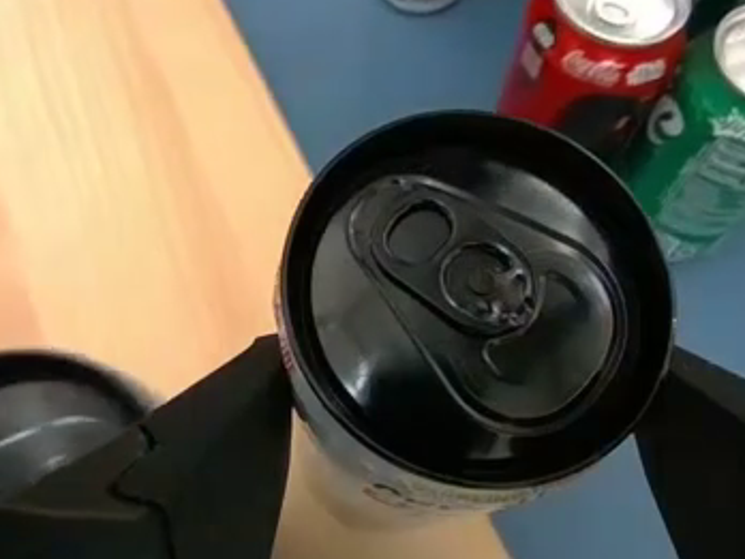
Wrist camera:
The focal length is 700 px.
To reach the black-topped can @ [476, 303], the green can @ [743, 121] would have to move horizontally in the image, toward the left.
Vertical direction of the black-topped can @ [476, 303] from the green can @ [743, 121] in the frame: down
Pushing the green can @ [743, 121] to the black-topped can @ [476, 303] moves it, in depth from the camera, closer
